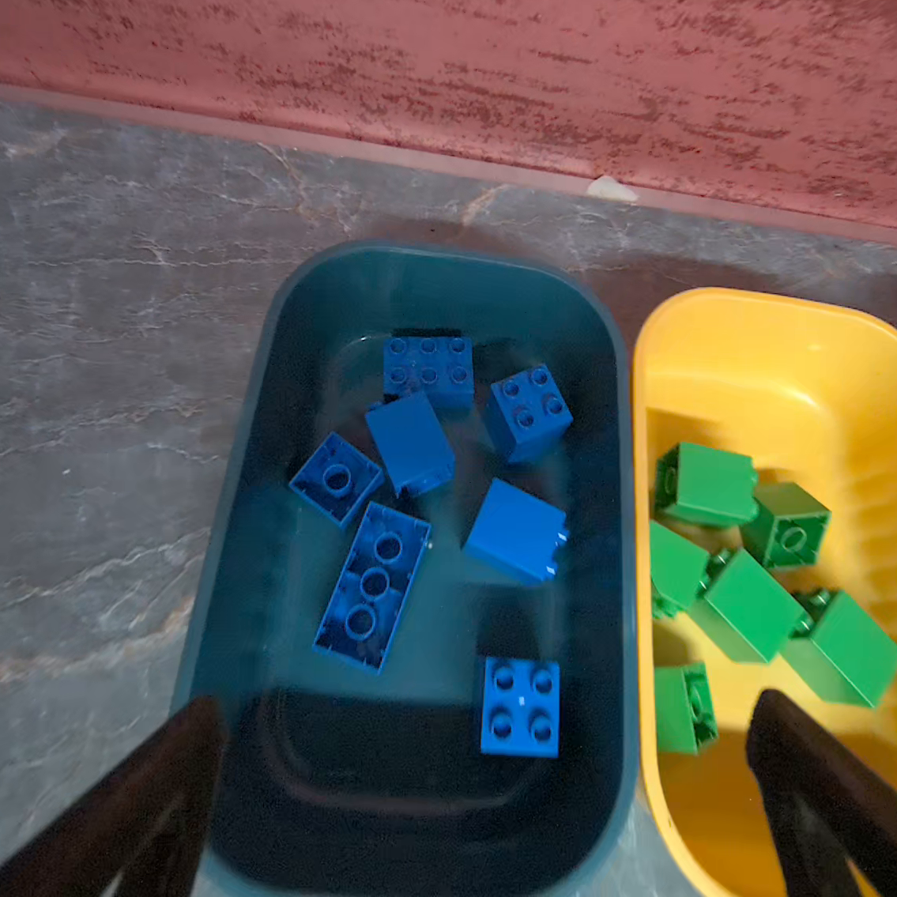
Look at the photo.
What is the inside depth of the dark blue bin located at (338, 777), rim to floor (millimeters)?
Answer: 64 mm
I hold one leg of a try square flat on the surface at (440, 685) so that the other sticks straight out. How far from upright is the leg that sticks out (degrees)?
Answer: 1°
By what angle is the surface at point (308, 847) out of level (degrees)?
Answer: 86°
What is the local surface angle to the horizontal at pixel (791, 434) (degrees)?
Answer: 4°
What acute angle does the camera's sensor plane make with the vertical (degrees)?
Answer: 72°
